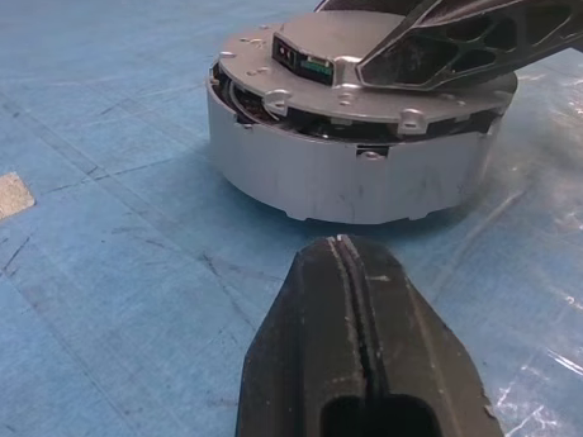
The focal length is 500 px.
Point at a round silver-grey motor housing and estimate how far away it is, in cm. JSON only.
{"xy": [327, 148], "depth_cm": 12.7}
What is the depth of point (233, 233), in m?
0.149
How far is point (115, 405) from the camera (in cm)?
10.3
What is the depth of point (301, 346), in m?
0.065
